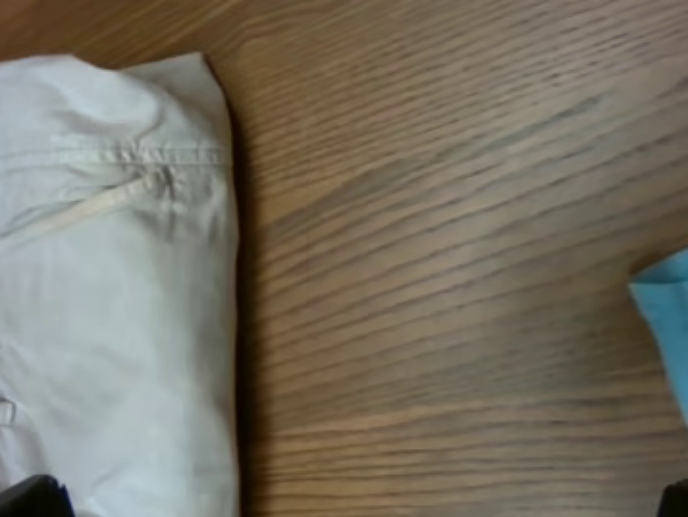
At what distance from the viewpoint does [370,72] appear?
0.302 metres

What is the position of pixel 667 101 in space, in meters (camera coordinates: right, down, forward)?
(0.134, -0.065, 0.256)

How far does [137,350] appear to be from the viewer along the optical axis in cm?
31.2

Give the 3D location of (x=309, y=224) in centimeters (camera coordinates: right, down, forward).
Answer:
(-1.7, -1.7, 32.3)

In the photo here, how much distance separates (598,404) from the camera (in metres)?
0.279

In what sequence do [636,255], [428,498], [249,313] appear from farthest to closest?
[249,313] > [428,498] > [636,255]

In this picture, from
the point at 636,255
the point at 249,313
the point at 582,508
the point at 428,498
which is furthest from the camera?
the point at 249,313

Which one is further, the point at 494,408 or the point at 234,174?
the point at 234,174

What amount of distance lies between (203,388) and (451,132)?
0.569 feet

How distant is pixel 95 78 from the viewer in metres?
0.309

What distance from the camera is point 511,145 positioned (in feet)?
0.922

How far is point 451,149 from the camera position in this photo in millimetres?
291

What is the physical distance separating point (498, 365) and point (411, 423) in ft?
0.180

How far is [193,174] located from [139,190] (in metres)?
0.026

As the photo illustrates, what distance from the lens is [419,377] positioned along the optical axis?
1.015 feet

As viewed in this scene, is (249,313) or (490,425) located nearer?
(490,425)

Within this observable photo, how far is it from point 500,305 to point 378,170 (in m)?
0.087

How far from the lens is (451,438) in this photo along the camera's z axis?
1.007 ft

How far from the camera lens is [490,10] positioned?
0.278 metres

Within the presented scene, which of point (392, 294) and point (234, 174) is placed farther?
point (234, 174)

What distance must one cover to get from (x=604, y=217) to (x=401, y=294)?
10.0 centimetres

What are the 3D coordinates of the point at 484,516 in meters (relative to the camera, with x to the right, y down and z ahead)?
(0.070, 0.129, 0.305)

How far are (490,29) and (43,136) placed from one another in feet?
0.726
